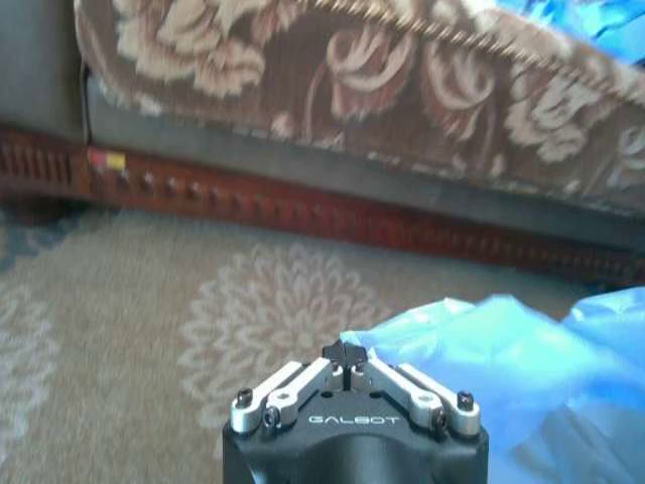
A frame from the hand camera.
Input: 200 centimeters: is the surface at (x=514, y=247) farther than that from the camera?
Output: No.
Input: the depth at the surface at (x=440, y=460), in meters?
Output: It's about 0.108 meters away.
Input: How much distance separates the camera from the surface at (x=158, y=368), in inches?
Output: It's about 20.5 inches away.
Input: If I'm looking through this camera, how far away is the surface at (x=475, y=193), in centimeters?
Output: Maybe 73.6 centimeters.
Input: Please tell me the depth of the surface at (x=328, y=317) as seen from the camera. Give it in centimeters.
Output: Somewhere near 69.2 centimeters.
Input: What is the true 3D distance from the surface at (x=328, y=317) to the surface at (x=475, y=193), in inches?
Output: Approximately 15.3 inches.
